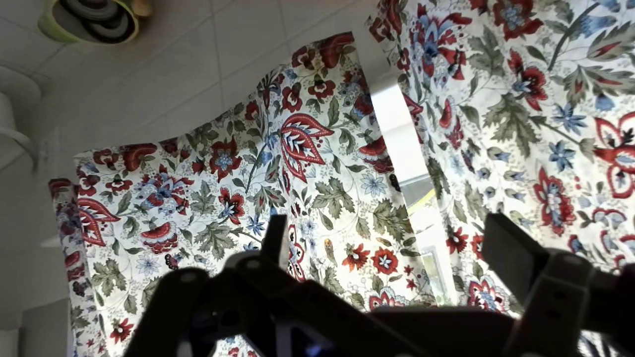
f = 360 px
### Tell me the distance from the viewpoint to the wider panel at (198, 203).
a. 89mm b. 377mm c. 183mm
b

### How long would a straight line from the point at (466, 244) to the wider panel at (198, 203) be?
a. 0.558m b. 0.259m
b

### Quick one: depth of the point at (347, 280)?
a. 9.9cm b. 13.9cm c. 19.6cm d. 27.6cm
d

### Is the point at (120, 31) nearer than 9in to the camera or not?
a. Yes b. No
b

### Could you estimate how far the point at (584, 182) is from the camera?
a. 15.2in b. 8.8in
b

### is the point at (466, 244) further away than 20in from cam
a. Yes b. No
b

